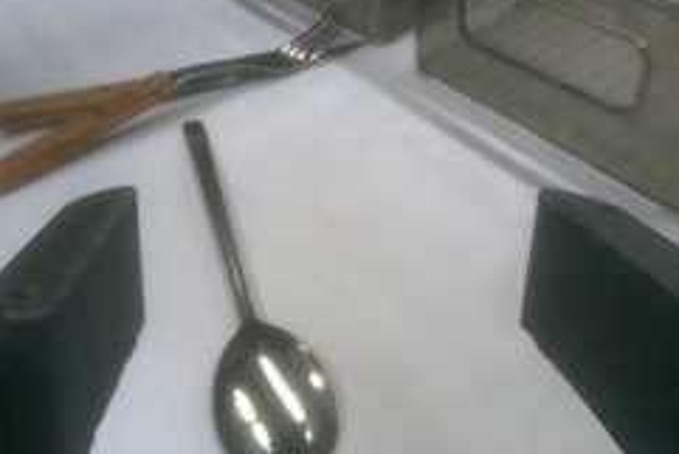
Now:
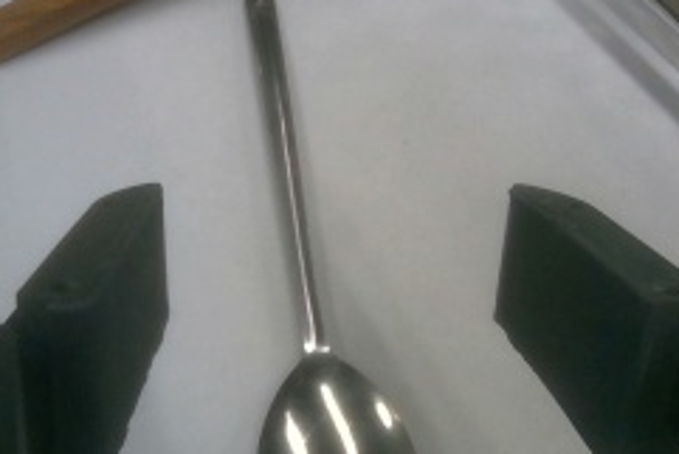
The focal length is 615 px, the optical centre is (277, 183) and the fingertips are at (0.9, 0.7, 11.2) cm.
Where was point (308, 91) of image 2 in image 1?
[234, 179]
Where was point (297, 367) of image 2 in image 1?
[234, 338]
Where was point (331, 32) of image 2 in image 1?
[246, 142]
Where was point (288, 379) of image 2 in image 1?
[228, 348]
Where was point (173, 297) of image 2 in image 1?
[148, 302]
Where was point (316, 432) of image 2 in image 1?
[259, 394]
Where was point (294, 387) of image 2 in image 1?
[236, 359]
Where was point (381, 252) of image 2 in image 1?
[295, 266]
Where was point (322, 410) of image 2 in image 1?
[262, 376]
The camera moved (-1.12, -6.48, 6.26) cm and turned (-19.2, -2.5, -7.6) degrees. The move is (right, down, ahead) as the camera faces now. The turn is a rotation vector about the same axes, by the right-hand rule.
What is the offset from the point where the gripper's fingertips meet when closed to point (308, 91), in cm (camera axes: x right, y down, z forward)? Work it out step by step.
Match in image 1: (234, 179)
Lens distortion: small
With the camera's turn undone = (234, 179) rotated by (19.2, 2.5, 7.6) degrees = (275, -39)
Disparity in y = -39 - 91 = -130 px
Pixels from centre = -39 - 183 = -222 px
Depth = (focal length * move down - pixels from centre * move ahead) / disparity = (615 * (-6.48) - (-222) * 6.26) / (-130) = (-3985.2 - (-1389.72)) / (-130) = -2595.48 / (-130) = 20.0 cm
Right of the camera = (x - centre x) * depth / focal length = (308 - 277) * 20.0 / 615 = 1.0 cm
Down from the camera = (y - centre y) * depth / focal length = (91 - 183) * 20.0 / 615 = -3.0 cm
Offset = (right, down, depth) - fingertips = (1.0, -3.0, 20.0) - (0.9, 0.7, 11.2) = (0.1, -3.7, 8.8) cm
Is that point where the fingertips would close? no
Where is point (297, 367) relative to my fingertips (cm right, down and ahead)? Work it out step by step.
Match in image 1: (234, 338)
Lens distortion: small
With the camera's turn undone = (234, 338) rotated by (19.2, 2.5, 7.6) degrees = (256, 124)
Disparity in y = 124 - 367 = -243 px
Pixels from centre = 124 - 183 = -59 px
Depth = (focal length * move down - pixels from centre * move ahead) / disparity = (615 * (-6.48) - (-59) * 6.26) / (-243) = (-3985.2 - (-369.34)) / (-243) = -3615.86 / (-243) = 14.9 cm
Right of the camera = (x - centre x) * depth / focal length = (297 - 277) * 14.9 / 615 = 0.5 cm
Down from the camera = (y - centre y) * depth / focal length = (367 - 183) * 14.9 / 615 = 4.5 cm
Offset = (right, down, depth) - fingertips = (0.5, 4.5, 14.9) - (0.9, 0.7, 11.2) = (-0.4, 3.8, 3.7) cm
Is that point where the fingertips would close? no
